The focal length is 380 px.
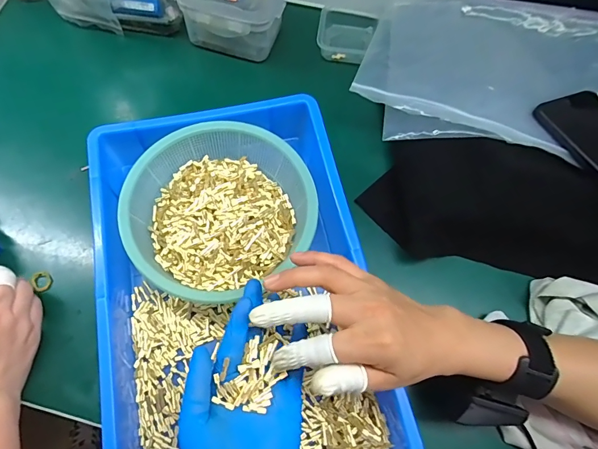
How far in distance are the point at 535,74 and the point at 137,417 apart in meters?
0.554

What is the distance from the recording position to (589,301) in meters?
0.413

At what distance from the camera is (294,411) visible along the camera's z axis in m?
0.284

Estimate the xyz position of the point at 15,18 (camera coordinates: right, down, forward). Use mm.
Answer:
(-411, -296, 516)

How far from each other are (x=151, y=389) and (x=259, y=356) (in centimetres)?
13.3

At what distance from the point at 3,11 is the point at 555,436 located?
2.729 feet

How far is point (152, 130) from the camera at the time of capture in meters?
0.402

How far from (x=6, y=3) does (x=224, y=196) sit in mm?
466

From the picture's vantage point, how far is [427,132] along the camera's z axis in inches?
17.01

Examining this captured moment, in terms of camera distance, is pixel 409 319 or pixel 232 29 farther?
pixel 232 29

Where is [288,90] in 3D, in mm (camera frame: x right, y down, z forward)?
(-19, -189, 546)

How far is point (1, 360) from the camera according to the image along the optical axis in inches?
11.99

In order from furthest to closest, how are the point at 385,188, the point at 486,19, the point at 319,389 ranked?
1. the point at 486,19
2. the point at 385,188
3. the point at 319,389

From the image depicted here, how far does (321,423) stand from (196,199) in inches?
9.65

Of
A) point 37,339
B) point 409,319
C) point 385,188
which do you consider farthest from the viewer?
point 385,188

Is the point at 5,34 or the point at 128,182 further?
the point at 5,34

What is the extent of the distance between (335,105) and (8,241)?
16.71 inches

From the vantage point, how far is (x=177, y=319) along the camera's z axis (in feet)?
1.211

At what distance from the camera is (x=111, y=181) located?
38.4 cm

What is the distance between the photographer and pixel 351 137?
496mm

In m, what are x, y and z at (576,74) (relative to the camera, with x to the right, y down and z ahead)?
(0.311, -0.169, 0.469)

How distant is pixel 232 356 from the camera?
0.277 meters

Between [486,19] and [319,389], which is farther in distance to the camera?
[486,19]
